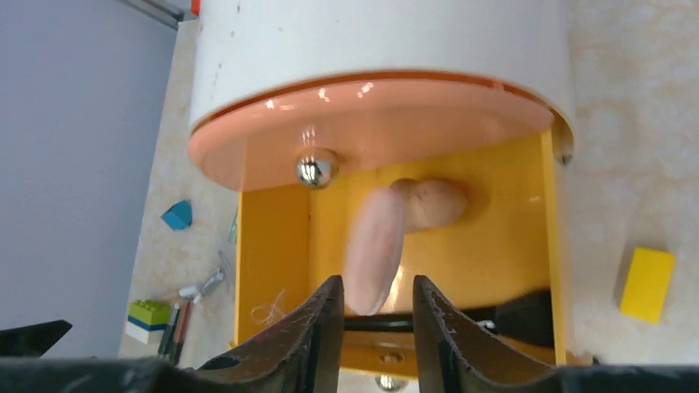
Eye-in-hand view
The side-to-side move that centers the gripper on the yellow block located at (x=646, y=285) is 19 cm right.
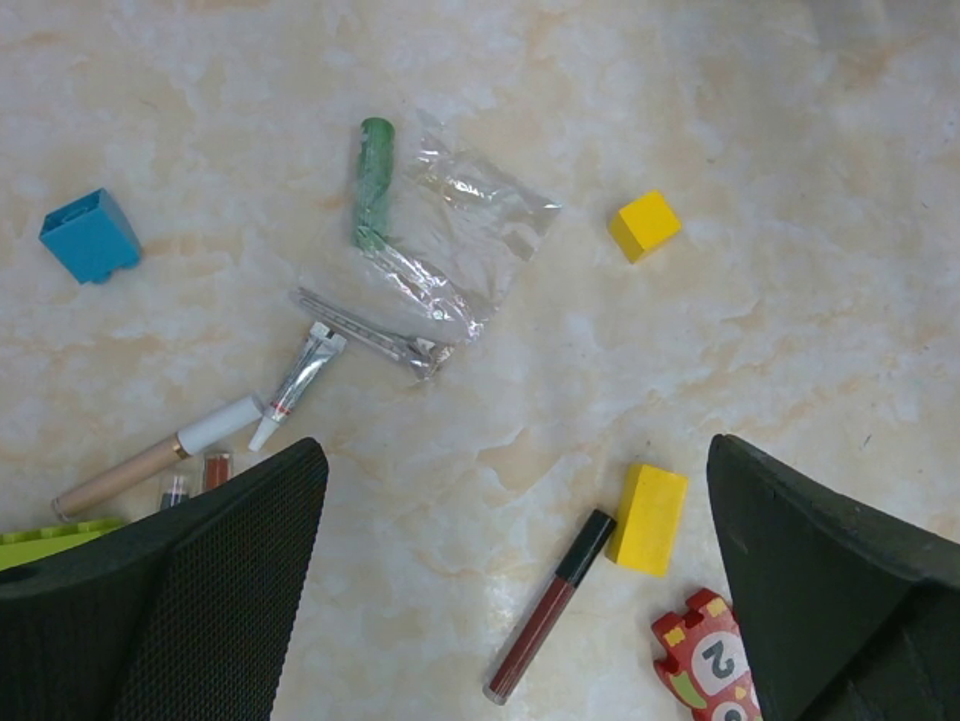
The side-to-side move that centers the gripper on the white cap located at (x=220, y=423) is 14 cm left.
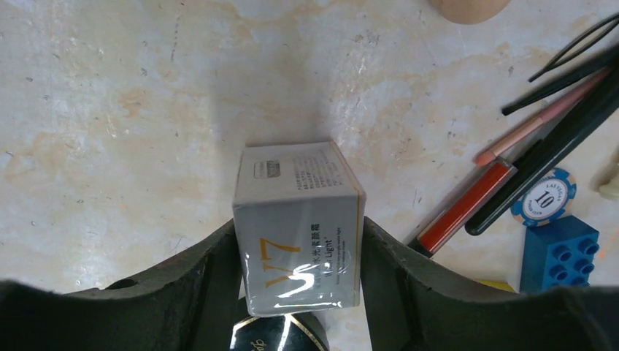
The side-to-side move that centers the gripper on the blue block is 16 cm right.
